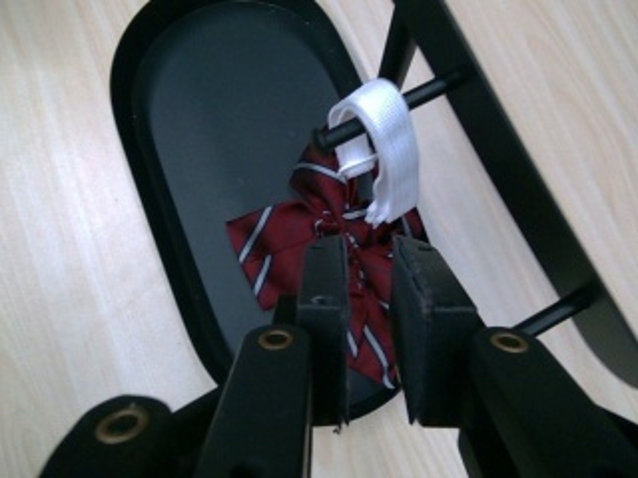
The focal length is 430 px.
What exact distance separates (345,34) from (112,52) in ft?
0.553

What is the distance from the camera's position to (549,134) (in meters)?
0.306

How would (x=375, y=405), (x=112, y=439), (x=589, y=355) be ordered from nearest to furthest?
1. (x=112, y=439)
2. (x=375, y=405)
3. (x=589, y=355)

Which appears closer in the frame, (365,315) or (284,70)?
(365,315)

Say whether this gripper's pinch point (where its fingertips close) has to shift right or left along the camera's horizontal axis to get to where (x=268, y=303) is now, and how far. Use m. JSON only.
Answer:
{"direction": "left", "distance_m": 0.043}

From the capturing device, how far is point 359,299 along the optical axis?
26.8cm

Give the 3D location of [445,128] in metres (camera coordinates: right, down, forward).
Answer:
(0.090, -0.078, 0.306)

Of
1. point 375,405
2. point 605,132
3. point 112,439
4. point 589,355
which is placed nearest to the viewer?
point 112,439

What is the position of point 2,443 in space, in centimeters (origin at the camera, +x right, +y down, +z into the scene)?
(-19.8, 12.8, 27.2)

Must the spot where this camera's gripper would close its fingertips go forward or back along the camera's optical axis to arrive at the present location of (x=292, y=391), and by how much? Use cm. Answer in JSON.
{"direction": "back", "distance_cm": 5.4}

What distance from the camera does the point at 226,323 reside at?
0.282 meters

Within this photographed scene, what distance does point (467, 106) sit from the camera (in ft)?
0.380

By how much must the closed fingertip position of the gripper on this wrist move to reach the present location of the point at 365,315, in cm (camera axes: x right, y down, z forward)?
(1.9, 4.1, 15.6)

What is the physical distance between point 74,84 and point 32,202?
0.088m

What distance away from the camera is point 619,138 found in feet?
1.003

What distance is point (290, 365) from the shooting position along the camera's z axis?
6.4 cm

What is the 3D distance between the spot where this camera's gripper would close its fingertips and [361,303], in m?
0.161

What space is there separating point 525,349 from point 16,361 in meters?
0.318

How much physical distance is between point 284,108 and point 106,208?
0.456ft

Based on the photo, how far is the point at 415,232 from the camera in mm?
278

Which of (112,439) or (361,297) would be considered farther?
(361,297)

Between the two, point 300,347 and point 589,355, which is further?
point 589,355

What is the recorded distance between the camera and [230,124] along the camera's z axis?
11.83 inches

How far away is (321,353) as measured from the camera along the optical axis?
0.246 ft

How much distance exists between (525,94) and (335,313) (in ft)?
0.987

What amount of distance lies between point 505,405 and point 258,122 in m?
0.274

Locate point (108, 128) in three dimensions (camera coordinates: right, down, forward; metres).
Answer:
(-0.147, -0.077, 0.303)
